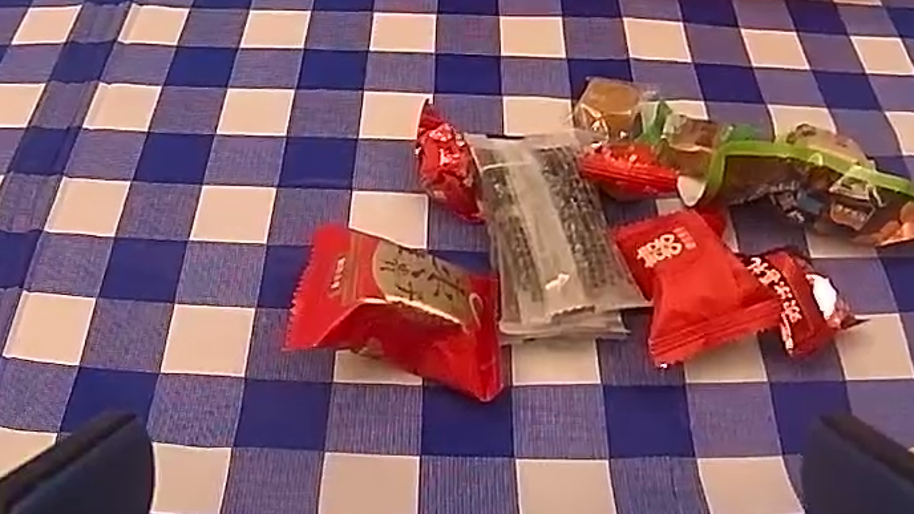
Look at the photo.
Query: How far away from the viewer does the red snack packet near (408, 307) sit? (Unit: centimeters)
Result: About 29.3cm.
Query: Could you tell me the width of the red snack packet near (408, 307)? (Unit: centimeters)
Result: Probably around 3.6cm.
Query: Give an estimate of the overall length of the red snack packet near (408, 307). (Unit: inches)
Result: Estimated 2.5in.
